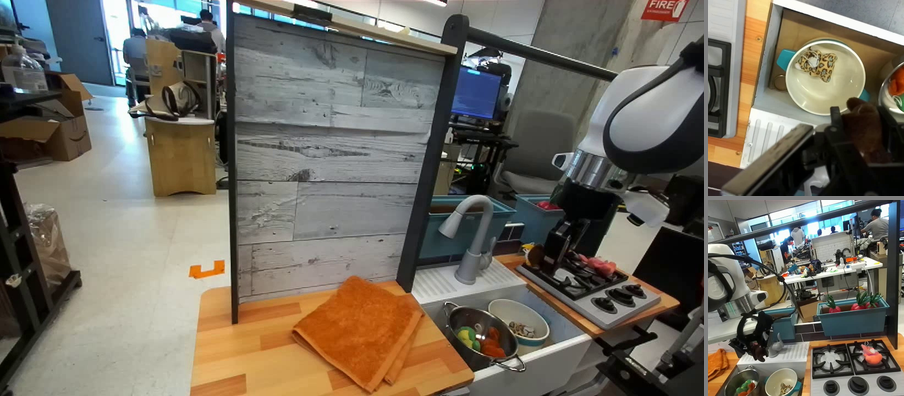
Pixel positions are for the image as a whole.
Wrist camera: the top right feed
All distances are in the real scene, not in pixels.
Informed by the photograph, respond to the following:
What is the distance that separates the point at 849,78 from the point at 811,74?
67mm

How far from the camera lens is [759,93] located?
0.336 metres

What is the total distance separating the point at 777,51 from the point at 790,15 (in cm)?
6.5

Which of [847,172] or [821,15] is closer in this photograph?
[847,172]

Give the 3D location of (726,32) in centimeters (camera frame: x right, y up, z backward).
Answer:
(-9.5, 8.0, -25.7)

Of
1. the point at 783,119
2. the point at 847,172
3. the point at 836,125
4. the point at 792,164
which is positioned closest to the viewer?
the point at 847,172

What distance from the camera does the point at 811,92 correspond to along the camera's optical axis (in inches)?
14.55

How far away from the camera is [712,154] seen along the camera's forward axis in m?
0.346

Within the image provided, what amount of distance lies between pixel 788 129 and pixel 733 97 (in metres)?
0.091

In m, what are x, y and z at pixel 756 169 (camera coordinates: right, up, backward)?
(-0.021, -0.031, -0.090)

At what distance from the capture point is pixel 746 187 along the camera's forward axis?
0.079 metres

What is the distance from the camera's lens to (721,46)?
25.7cm

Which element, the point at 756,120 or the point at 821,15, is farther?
the point at 756,120

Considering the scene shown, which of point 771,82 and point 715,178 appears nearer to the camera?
point 715,178

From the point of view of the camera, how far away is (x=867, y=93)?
318 millimetres

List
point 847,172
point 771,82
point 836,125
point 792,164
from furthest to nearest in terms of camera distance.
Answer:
point 771,82
point 836,125
point 792,164
point 847,172

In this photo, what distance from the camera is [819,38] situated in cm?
32.1

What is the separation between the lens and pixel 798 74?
0.350 meters

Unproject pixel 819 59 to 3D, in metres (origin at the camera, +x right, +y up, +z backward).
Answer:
(0.023, 0.063, -0.335)

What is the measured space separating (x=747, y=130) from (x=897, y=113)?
25.1cm

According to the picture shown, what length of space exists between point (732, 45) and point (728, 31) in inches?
0.64

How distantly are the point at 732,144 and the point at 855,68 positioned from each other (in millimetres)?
233

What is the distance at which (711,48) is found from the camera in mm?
264
